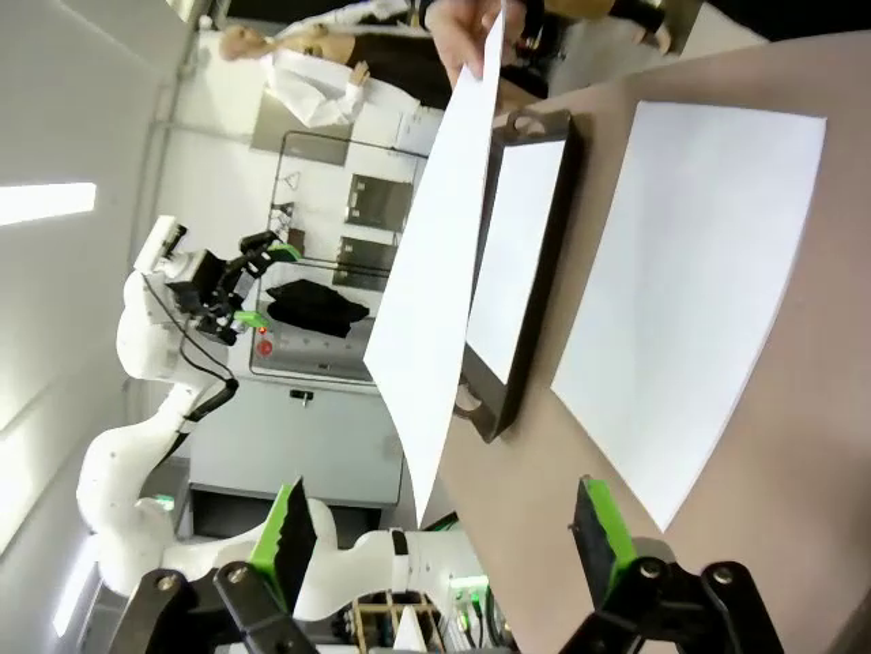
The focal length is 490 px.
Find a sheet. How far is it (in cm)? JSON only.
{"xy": [531, 166], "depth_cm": 59.4}
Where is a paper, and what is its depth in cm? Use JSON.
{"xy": [715, 187], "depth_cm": 29.8}
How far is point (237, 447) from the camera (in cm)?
475.0
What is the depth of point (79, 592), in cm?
244.0
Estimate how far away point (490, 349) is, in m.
0.652
